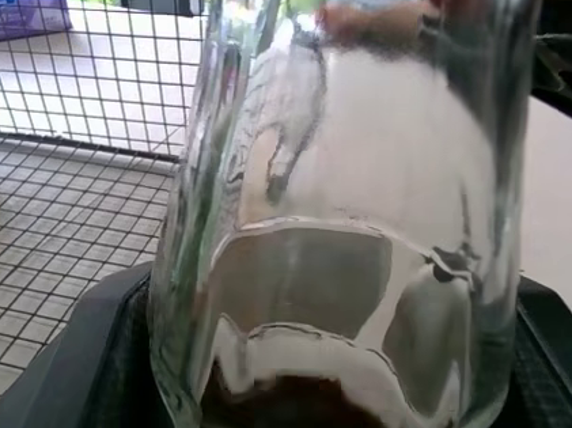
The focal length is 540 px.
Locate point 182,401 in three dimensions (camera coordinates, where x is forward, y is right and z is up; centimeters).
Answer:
(6.3, -1.2, -2.3)

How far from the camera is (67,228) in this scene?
0.867 ft

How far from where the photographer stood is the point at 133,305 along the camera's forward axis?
0.071m

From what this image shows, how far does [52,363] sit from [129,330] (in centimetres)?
1.0

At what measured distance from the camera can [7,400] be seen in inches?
2.35

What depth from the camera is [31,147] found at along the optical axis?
32.8 cm

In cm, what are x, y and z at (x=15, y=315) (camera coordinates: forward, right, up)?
(21.6, -11.2, -4.2)

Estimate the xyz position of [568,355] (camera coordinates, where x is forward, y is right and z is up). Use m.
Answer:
(0.067, 0.034, -0.017)

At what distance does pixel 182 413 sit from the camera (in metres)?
0.064

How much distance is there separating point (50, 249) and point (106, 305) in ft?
0.660

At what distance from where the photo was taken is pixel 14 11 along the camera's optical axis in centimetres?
43.3

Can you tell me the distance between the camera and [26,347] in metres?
0.203

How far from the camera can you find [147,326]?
0.229ft

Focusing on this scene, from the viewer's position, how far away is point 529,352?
68mm

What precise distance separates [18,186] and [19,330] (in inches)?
4.42
